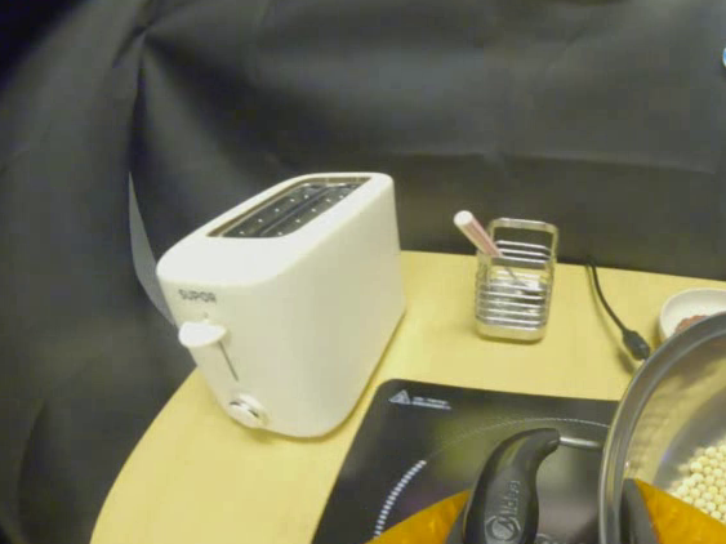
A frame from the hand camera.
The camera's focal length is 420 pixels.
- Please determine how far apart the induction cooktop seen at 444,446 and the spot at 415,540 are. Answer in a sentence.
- The estimated distance from the spot at 415,540 to the induction cooktop seen at 444,446 is 14.1 cm.
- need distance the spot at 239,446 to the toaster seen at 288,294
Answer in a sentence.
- The distance separating the spot at 239,446 and the toaster seen at 288,294 is roughly 17.5 cm.
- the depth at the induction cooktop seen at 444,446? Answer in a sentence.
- The estimated depth of the induction cooktop seen at 444,446 from the camera is 23.1 cm.
